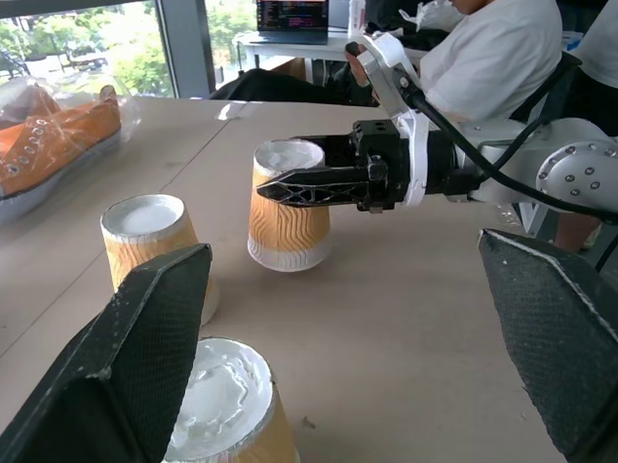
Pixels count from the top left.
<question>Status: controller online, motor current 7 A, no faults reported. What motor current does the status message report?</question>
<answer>7 A</answer>
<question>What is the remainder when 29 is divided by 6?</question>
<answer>The remainder is 5.</answer>
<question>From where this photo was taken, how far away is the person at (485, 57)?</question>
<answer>32.4 in</answer>
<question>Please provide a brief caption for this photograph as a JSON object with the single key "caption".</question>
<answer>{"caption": "A robotic arm works at a table among several upturned paper cups."}</answer>
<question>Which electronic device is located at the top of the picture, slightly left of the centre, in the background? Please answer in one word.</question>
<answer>Laptop</answer>
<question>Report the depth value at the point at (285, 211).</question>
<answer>11.1 in</answer>
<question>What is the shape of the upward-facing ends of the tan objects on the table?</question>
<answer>The upward-facing ends are round.</answer>
